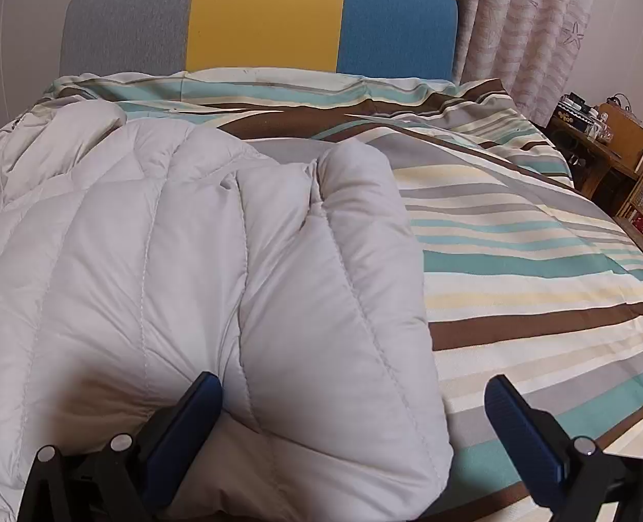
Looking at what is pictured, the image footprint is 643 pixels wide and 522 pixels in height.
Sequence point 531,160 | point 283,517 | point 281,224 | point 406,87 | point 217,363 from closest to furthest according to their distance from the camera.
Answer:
point 283,517, point 217,363, point 281,224, point 531,160, point 406,87

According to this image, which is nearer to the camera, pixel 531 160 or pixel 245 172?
pixel 245 172

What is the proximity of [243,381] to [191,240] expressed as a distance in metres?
0.062

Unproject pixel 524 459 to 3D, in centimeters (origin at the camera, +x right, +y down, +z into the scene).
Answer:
(5.7, 5.6, 6.3)

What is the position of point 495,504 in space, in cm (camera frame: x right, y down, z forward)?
(7.0, 9.9, 8.6)

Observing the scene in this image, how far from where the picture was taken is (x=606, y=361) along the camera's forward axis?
0.139 meters

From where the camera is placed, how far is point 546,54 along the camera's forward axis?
79.8cm

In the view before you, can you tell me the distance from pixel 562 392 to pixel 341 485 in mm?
137

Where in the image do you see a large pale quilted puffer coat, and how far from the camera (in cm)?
(157, 265), 11.7 cm

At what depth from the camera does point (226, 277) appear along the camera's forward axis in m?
0.116

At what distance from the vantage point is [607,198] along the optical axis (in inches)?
43.33

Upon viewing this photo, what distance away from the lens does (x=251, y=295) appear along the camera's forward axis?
0.109 metres

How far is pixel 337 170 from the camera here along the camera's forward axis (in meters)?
0.140

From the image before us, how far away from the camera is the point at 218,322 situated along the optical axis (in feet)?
0.357

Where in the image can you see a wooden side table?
[624, 163]

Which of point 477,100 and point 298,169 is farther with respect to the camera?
point 477,100

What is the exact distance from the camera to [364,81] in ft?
2.324

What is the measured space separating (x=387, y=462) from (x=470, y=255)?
0.157 meters

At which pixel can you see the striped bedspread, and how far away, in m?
[547, 265], 0.202 m

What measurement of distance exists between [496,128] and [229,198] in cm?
72.6
